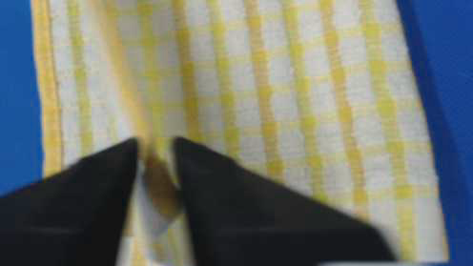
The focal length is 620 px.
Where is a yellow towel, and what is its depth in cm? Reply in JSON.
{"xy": [263, 37], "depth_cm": 21.4}
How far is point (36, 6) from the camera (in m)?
0.242
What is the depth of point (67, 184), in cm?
11.0
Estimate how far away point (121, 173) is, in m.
0.122
